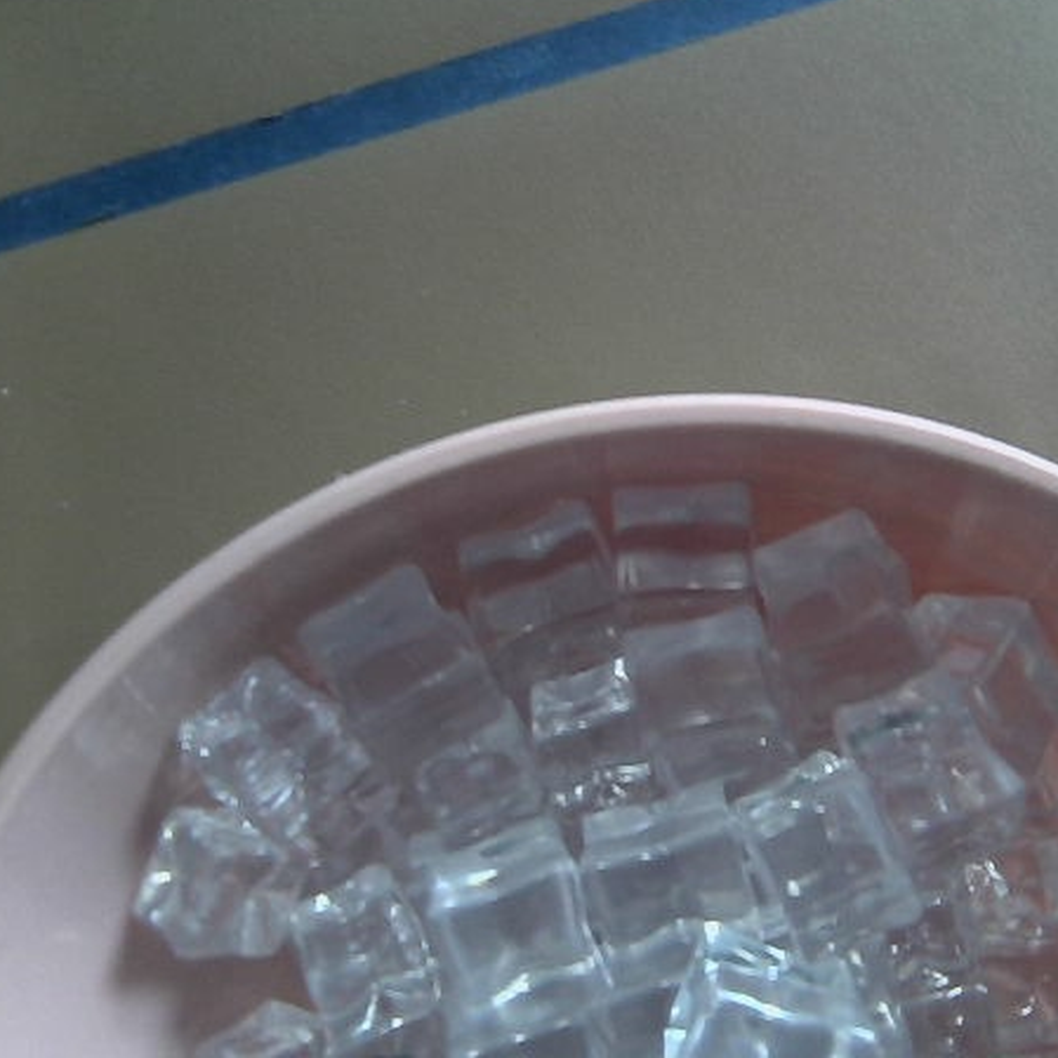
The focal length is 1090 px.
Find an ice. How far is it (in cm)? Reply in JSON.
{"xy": [220, 882], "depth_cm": 17.0}
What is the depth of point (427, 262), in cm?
21.7
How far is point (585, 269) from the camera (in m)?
0.22
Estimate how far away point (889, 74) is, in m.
0.22
